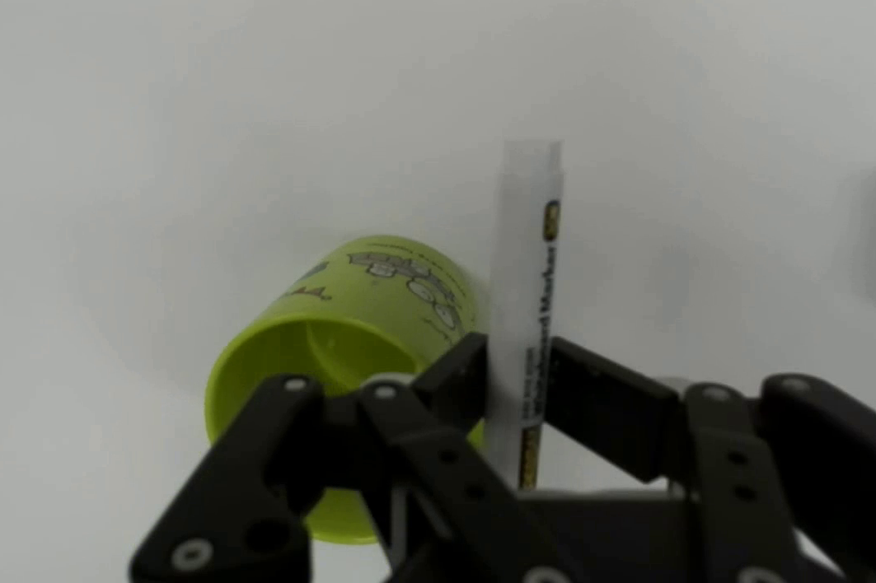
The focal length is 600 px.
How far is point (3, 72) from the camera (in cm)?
27.2
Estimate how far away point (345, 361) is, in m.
0.276
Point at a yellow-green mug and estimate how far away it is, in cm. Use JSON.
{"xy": [371, 316], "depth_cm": 18.2}
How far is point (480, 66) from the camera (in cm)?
23.6
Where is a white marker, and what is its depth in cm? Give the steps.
Position in the image: (532, 174)
Opposite edges: (490, 311), (550, 316)
Size in pixels = √((550 − 490)² + (316 − 311)²) = 60 px
Actual size ≈ 1.4 cm
Depth = focal length × actual size ÷ size in pixels = 600 × 1.4 ÷ 60 = 14.0 cm
